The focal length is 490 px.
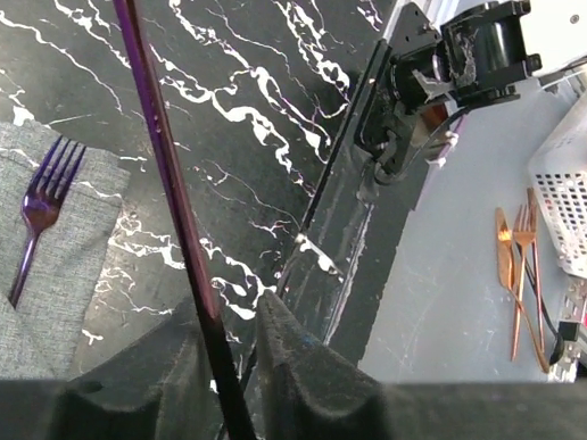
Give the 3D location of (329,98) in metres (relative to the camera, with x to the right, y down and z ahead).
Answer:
(0.034, -0.120, 0.496)

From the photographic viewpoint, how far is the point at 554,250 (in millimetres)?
772

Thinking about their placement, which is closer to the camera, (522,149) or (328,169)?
(328,169)

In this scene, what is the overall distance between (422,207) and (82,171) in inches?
15.43

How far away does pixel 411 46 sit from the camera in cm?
56.8

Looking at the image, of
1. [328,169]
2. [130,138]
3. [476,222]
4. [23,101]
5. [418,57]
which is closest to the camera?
[23,101]

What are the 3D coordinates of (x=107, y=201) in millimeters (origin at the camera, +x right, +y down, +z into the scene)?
(-123, -12, 315)

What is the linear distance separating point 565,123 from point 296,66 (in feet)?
1.658

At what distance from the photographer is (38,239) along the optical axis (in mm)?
289

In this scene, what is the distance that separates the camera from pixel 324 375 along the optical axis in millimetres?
81

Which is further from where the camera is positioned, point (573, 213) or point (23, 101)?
point (573, 213)

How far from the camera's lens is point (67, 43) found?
33.2 centimetres

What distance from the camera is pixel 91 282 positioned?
31.4 centimetres

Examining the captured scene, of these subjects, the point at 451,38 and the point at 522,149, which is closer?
the point at 451,38

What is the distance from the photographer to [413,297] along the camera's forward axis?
0.556 meters

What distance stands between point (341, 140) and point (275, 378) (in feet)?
1.436

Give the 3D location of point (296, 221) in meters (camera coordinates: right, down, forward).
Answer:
(0.001, 0.001, 0.455)

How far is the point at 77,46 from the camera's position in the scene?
13.25 inches

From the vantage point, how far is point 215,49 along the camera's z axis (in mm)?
413

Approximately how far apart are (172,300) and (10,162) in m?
0.153

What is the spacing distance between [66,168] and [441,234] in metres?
0.438

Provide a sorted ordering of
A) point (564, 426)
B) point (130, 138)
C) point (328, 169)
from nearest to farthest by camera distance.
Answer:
point (564, 426), point (130, 138), point (328, 169)
